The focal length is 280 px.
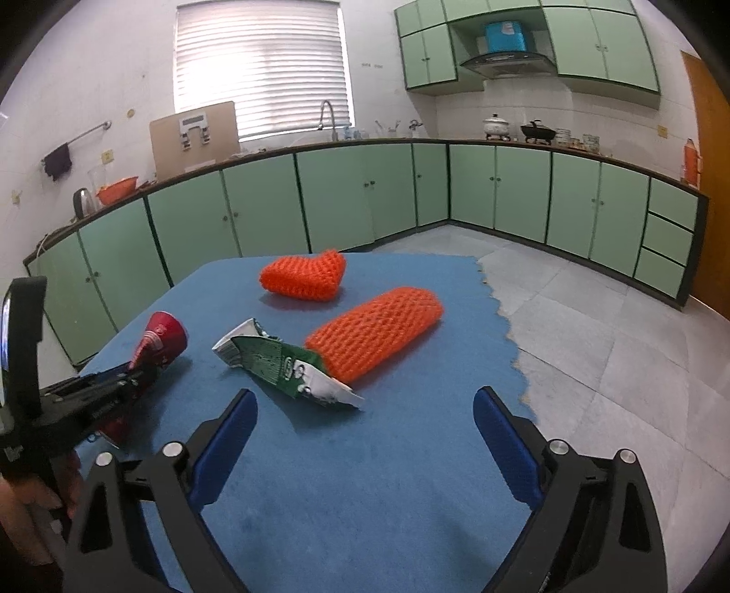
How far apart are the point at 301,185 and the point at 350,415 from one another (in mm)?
1591

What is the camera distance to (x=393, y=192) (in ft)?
6.250

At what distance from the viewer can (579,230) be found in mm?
1437

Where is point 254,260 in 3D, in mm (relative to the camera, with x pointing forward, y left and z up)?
(514, 218, 98)

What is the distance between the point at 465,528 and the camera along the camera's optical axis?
0.369 ft

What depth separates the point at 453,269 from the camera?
0.378 meters

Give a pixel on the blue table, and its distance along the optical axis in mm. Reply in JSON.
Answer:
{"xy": [365, 501], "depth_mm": 138}

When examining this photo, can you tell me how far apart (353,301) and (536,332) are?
100.7 cm

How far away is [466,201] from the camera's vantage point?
2.150 m

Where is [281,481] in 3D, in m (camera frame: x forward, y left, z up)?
(0.153, 0.055, -0.112)

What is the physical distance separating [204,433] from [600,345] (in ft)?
4.323

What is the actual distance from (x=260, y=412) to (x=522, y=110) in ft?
9.267

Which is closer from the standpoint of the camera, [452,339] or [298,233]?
[452,339]

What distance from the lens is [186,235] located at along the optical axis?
1233mm

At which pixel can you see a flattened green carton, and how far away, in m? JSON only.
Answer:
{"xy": [283, 370], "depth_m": 0.206}

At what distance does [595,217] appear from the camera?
1296 millimetres

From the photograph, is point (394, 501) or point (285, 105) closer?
point (394, 501)

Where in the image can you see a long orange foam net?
(378, 332)

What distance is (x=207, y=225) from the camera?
1.285 m

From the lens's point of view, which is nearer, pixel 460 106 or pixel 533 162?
pixel 533 162
